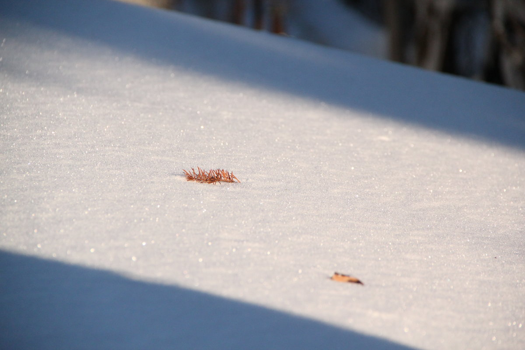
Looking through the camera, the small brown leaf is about 58 centimeters away.
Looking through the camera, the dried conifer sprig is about 72 centimeters away.
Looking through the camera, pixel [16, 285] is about 53 centimeters away.
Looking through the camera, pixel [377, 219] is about 69 centimeters away.
